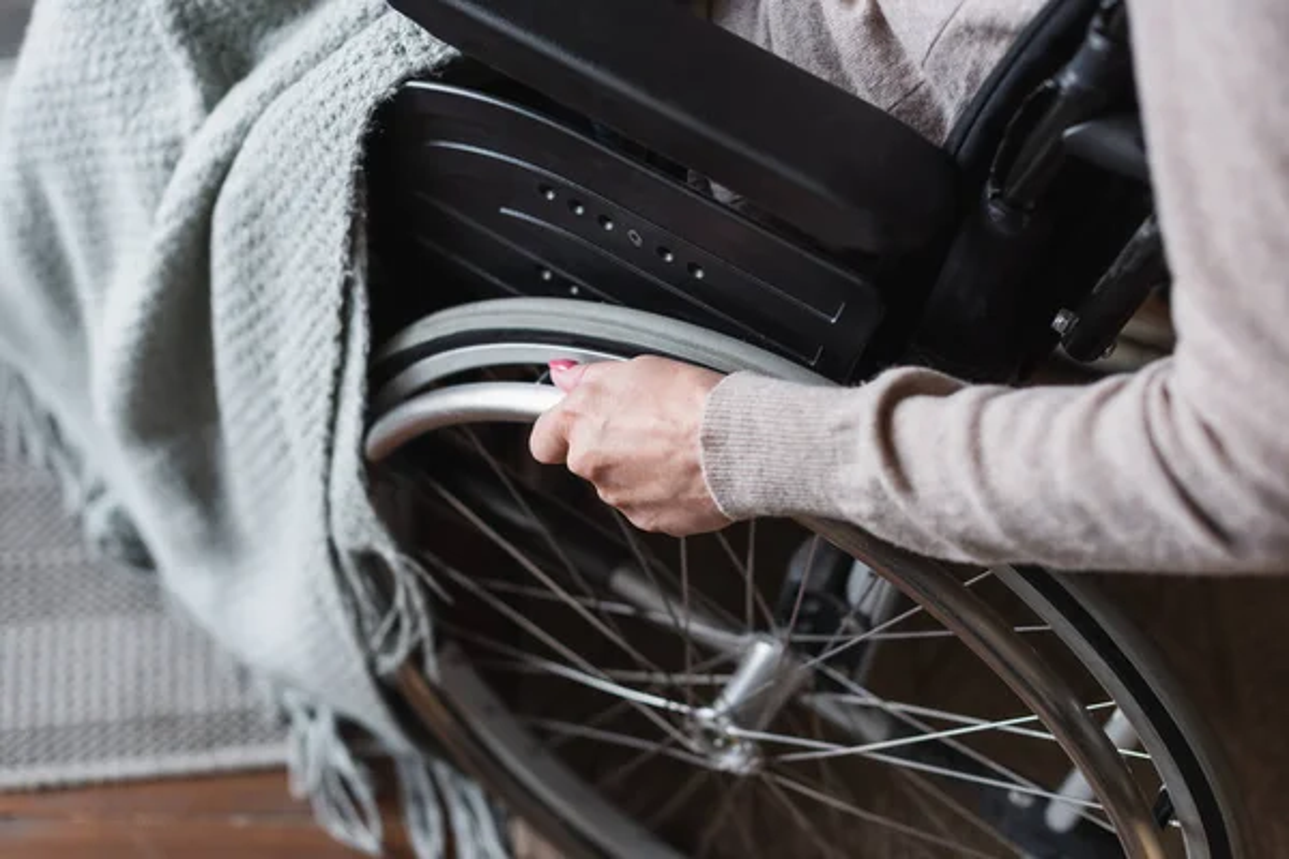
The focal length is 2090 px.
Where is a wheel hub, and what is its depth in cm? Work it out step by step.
Pixel: (748, 705)
Edge pixels: (712, 767), (785, 645)
Apparent size = sqrt((785 - 712)**2 + (767 - 645)**2) = 142 px
Actual size ~ 10.1 cm
Distance = focal length * actual size / apparent size = 2090 * 10.1 / 142 = 148.7 cm
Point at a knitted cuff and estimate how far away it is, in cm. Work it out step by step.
Pixel: (765, 447)
Edge pixels: (757, 376), (776, 514)
Apparent size = sqrt((776 - 757)**2 + (514 - 376)**2) = 139 px
Actual size ~ 7.4 cm
Distance = focal length * actual size / apparent size = 2090 * 7.4 / 139 = 111.3 cm
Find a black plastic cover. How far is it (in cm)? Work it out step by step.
Pixel: (594, 230)
Edge pixels: (374, 157), (873, 325)
Apparent size = sqrt((873 - 374)**2 + (325 - 157)**2) = 527 px
Actual size ~ 31.4 cm
Distance = focal length * actual size / apparent size = 2090 * 31.4 / 527 = 124.5 cm
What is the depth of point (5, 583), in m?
1.866
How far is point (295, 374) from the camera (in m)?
1.397
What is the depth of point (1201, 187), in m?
0.968
